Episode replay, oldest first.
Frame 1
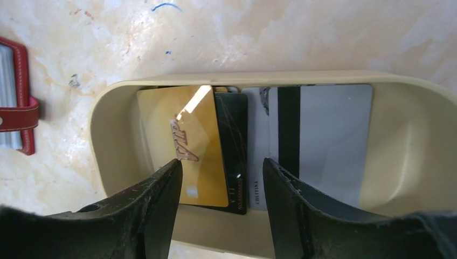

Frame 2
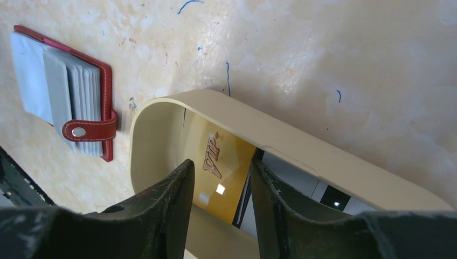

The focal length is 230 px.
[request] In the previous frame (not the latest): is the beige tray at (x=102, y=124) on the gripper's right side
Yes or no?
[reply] No.
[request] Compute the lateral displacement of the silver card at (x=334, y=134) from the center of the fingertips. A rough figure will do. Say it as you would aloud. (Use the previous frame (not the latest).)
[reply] Right: seven centimetres.
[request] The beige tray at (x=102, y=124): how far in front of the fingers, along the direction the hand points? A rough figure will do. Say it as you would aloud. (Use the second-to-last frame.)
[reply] One centimetre.
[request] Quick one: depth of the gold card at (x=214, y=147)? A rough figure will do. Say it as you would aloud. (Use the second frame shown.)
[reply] Sixteen centimetres.
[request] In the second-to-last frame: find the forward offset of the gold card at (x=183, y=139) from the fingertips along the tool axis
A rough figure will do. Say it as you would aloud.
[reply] One centimetre.
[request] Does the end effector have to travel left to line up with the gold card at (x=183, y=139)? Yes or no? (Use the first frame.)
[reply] Yes.
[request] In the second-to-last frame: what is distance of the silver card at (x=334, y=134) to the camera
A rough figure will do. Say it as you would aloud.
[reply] Fourteen centimetres.
